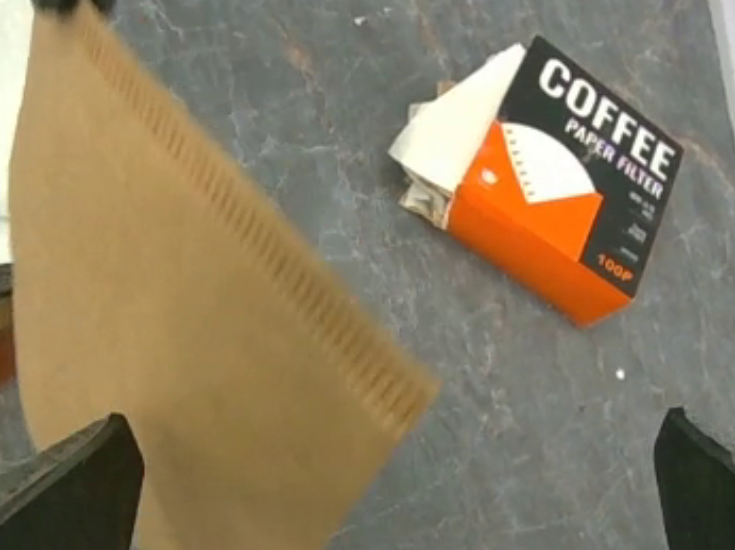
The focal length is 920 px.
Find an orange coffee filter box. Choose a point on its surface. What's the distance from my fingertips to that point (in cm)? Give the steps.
Where the fingertips would meet: pixel (395, 435), depth ≈ 15.0 cm
Orange coffee filter box: pixel (538, 164), depth ≈ 55.7 cm
Forward = object depth − fingertip depth = 55.7 − 15.0 = 40.7 cm
Right of the fingertips ≈ 8.2 cm
Down from the fingertips ≈ -11.8 cm
Distance = √(forward² + right² + down²) = √(40.7² + 8.2² + (-11.8)²) = 43.2 cm
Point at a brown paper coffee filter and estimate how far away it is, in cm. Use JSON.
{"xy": [194, 328], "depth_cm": 13.8}
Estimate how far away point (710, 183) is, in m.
0.702
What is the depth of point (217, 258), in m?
0.129
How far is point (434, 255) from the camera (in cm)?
57.1
